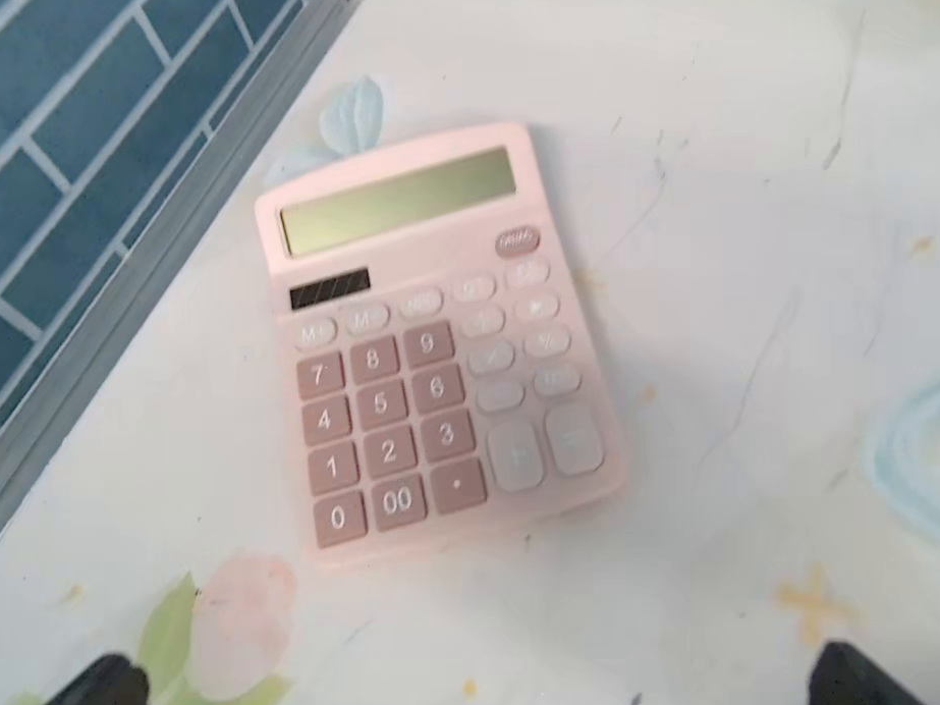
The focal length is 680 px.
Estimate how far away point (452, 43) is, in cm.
36.7
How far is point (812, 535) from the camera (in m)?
0.220
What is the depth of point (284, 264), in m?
0.274
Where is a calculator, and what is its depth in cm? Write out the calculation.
Pixel: (450, 420)
Opposite edges: (375, 151), (477, 534)
Apparent size = sqrt((477 - 375)**2 + (534 - 151)**2) = 396 px
Physical size ~ 14.4 cm
Depth = focal length * physical size / apparent size = 680 * 14.4 / 396 = 24.7 cm
